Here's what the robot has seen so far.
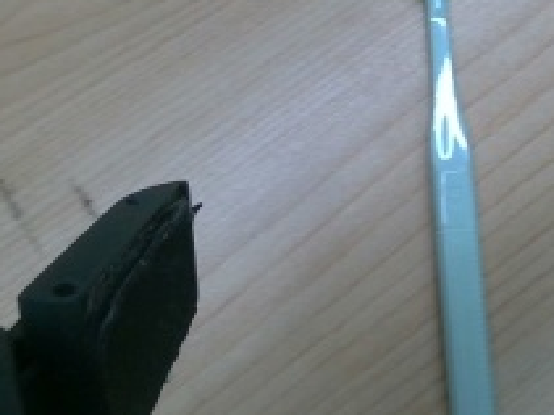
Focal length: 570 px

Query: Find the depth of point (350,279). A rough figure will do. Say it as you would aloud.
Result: seventeen centimetres
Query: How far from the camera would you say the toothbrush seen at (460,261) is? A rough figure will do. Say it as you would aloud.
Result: seventeen centimetres
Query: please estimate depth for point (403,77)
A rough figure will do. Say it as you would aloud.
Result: seventeen centimetres
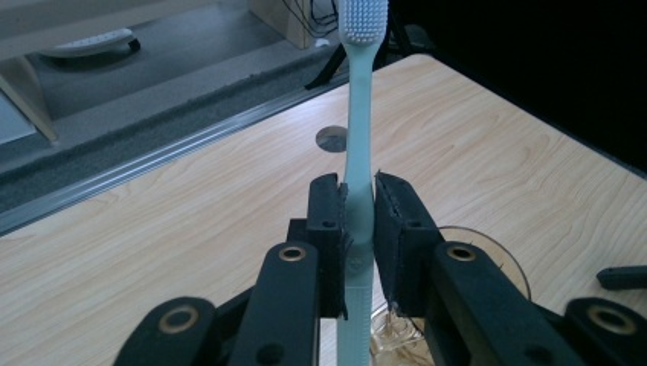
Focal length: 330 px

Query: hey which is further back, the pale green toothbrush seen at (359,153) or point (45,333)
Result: point (45,333)
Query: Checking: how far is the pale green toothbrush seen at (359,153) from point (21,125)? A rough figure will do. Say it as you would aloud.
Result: one hundred sixty-eight centimetres
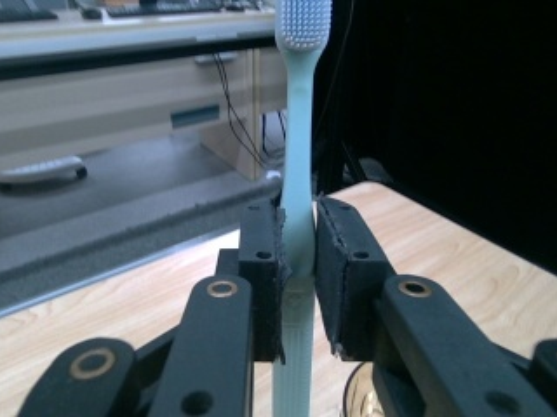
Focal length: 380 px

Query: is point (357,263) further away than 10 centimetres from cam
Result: nope
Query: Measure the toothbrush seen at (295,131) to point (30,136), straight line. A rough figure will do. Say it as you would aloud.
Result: one hundred forty-five centimetres
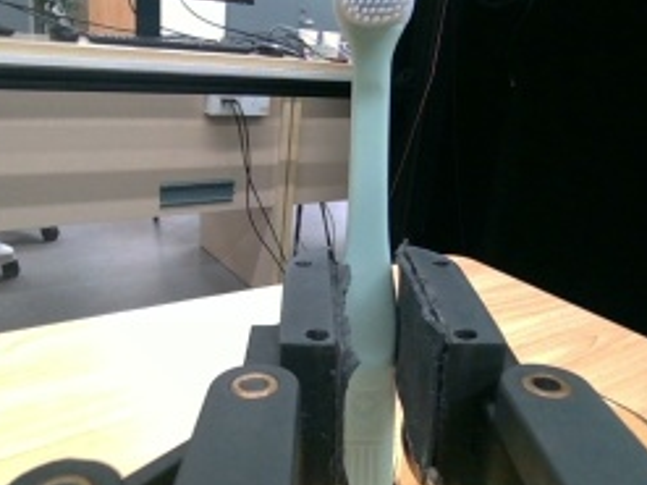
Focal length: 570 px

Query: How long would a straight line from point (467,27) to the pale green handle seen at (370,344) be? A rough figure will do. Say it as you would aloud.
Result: one hundred fifty-one centimetres
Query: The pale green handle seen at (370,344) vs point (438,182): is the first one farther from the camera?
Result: nope
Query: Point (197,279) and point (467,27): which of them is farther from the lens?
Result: point (197,279)
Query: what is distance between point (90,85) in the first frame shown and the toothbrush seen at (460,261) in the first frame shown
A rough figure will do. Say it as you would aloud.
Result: thirteen centimetres
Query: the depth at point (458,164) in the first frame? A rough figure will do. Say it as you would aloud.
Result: seventeen centimetres
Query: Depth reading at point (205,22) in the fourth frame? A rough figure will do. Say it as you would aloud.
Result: one hundred eighty-seven centimetres
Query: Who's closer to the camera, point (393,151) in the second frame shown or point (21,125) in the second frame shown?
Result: point (393,151) in the second frame shown
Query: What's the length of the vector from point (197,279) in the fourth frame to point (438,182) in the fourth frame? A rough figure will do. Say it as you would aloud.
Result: eighty-nine centimetres
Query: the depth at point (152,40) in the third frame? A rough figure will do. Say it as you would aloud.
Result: one hundred seven centimetres
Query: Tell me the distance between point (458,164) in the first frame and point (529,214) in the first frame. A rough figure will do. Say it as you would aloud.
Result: three centimetres
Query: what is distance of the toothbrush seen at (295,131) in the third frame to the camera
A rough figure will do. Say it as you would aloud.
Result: ten centimetres
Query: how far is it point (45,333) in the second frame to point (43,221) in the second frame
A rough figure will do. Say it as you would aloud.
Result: thirteen centimetres
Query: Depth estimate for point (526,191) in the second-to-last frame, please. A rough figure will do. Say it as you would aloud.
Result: one hundred fourteen centimetres
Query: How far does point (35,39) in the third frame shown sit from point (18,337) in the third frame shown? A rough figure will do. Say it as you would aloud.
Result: ninety-three centimetres
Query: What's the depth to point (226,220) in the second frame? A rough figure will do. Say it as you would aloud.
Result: thirty-five centimetres
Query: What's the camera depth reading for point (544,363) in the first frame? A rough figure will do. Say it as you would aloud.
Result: sixteen centimetres
